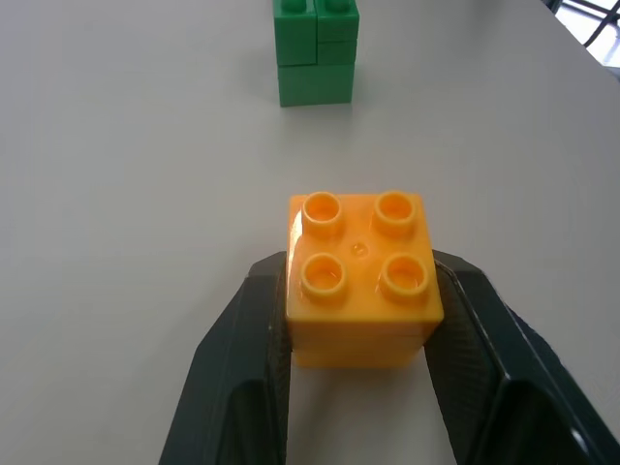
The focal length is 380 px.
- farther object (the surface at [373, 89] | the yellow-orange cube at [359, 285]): the surface at [373, 89]
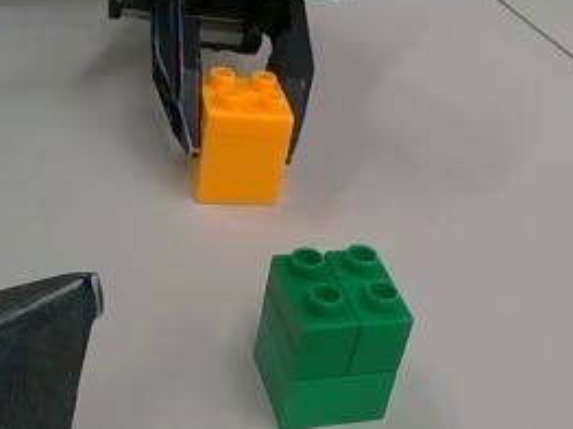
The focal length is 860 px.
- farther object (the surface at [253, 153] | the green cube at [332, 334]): the surface at [253, 153]
